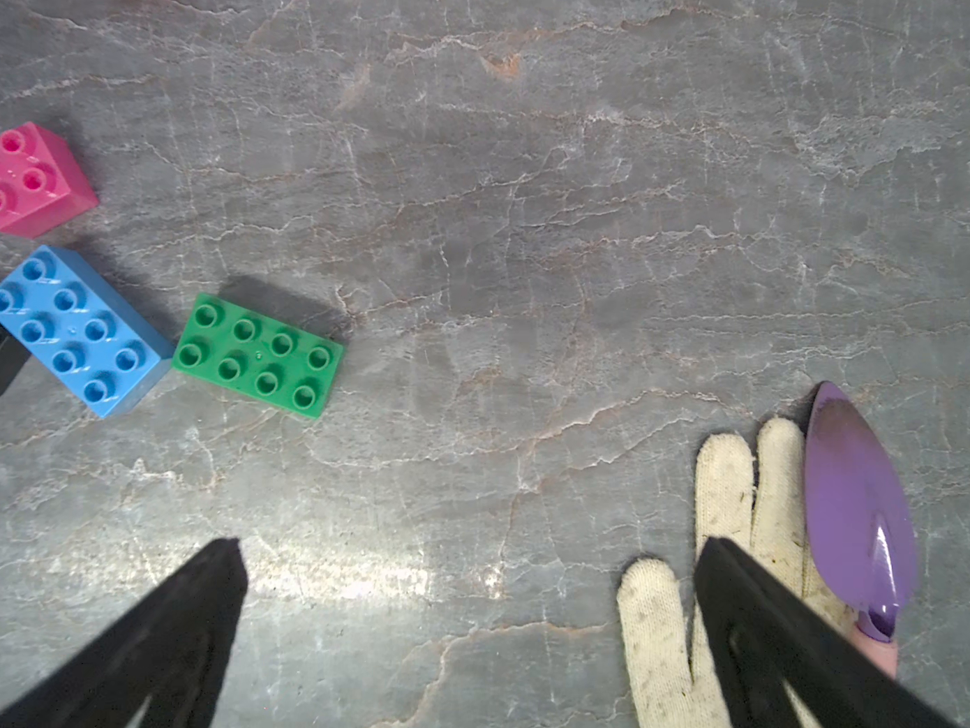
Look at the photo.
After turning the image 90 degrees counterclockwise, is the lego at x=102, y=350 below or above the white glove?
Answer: below
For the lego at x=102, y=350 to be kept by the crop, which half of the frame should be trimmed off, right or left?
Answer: right
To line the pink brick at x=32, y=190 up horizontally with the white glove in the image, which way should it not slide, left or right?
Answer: left
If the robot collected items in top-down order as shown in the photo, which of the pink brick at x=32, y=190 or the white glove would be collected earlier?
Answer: the pink brick
